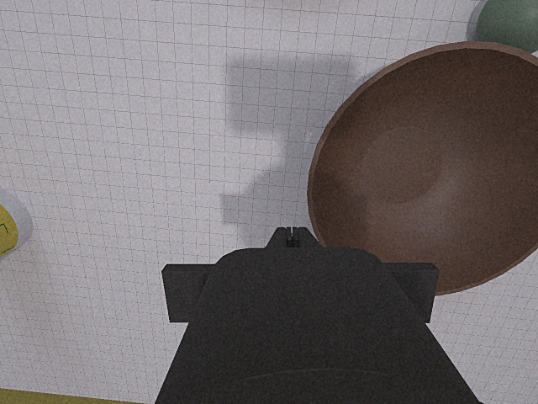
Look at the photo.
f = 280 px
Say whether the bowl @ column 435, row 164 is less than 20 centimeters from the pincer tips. Yes.
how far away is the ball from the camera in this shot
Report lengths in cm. 15.0
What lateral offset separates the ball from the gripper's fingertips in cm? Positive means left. -11.5
